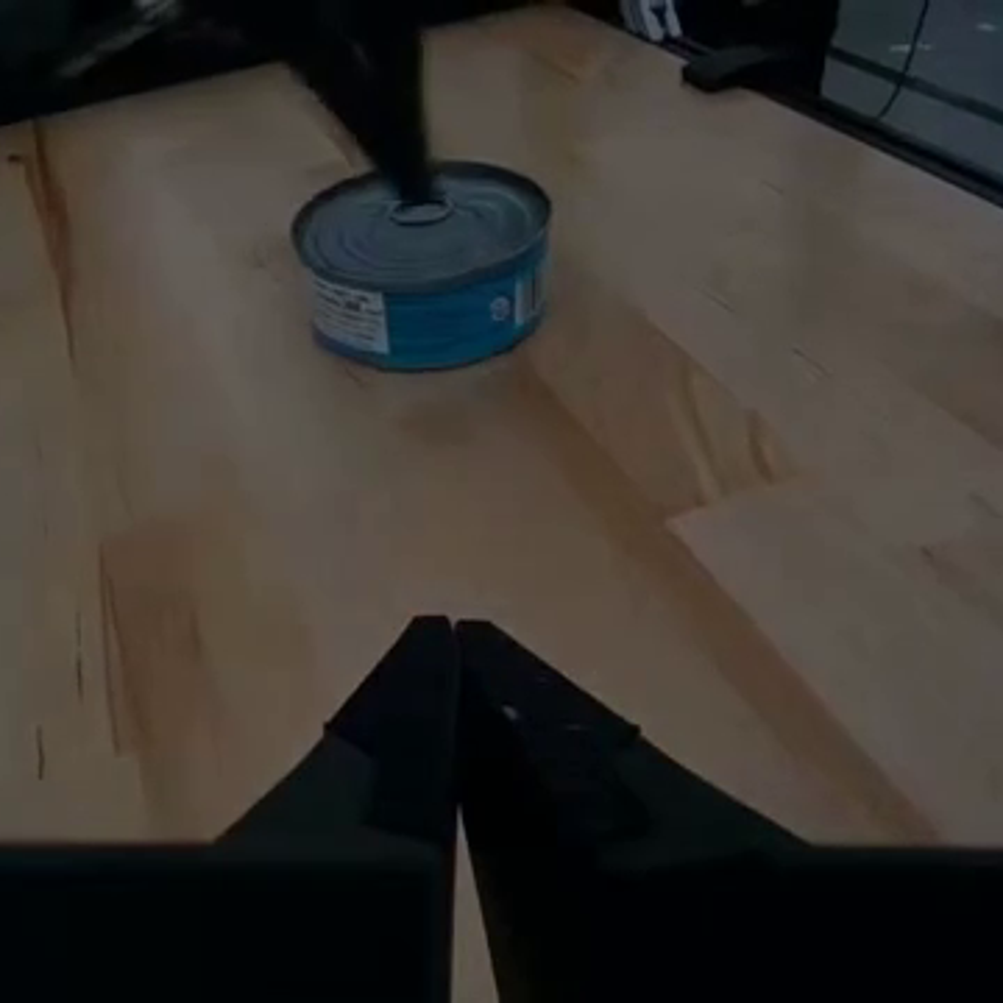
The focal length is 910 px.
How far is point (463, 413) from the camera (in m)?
0.271
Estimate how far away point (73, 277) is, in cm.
36.1
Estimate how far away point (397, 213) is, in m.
0.296
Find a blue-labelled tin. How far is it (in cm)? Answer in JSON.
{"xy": [424, 268], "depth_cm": 27.4}
